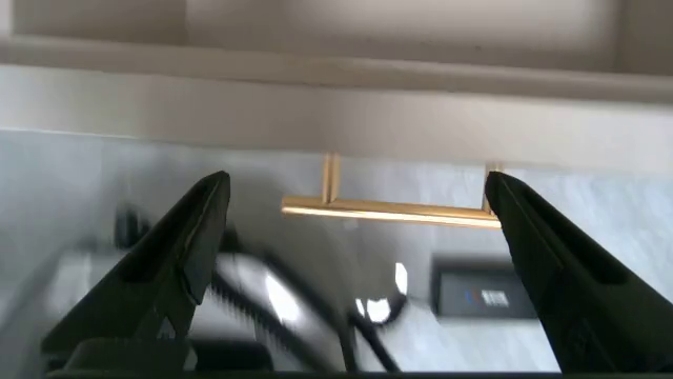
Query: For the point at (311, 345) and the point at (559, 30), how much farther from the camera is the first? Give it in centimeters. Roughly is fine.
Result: 16
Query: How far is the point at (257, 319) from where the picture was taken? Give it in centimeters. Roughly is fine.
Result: 42
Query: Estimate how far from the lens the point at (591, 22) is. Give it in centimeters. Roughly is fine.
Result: 26
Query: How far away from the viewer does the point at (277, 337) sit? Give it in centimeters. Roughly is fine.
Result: 42
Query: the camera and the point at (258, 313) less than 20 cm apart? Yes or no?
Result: No.
